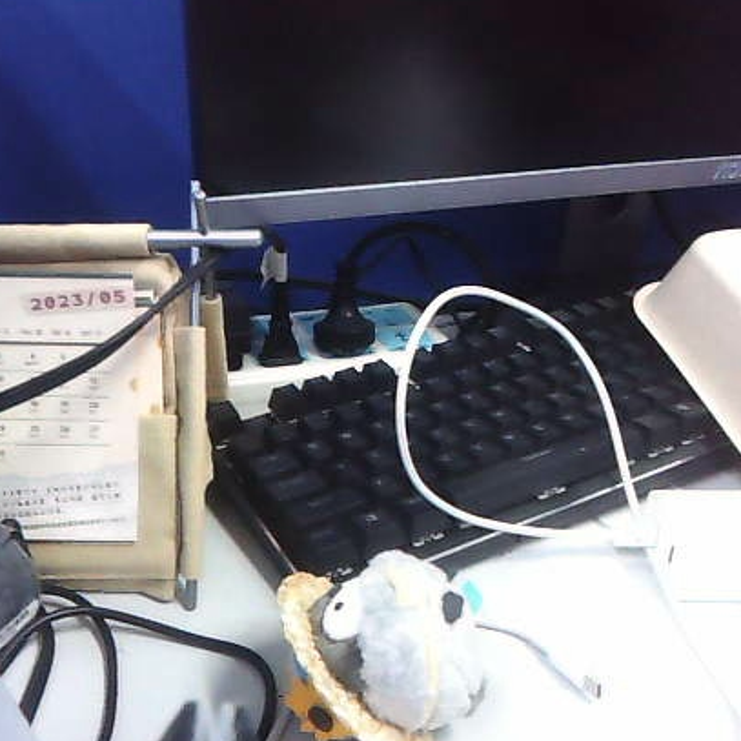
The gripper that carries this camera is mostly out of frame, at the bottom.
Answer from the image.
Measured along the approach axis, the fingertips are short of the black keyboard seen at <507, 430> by 11.4in.
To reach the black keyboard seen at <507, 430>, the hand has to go right.
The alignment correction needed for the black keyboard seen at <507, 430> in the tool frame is 4.5in to the right and 5.6in down.
